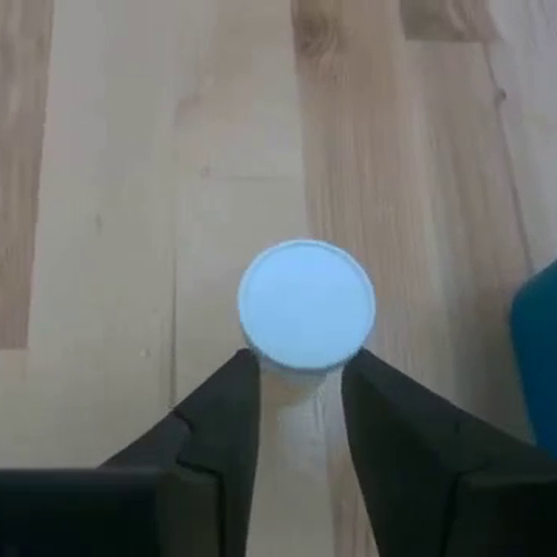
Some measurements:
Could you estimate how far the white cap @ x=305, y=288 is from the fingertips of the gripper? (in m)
0.021m

